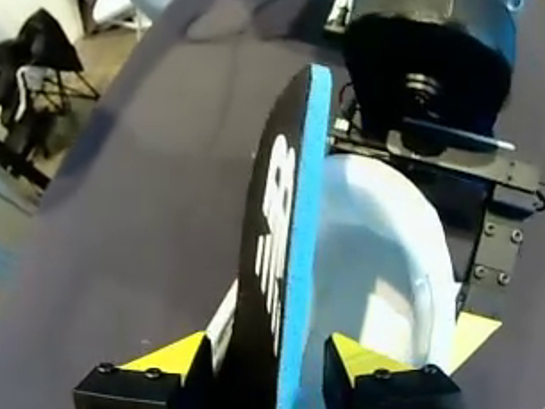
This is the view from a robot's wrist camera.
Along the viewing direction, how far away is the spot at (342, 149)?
186 mm
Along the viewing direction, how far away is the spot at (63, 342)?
260 mm
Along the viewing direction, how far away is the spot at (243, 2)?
404 mm
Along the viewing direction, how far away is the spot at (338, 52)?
304 mm
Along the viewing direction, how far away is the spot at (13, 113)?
1521 mm
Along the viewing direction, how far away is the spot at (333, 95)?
281 mm
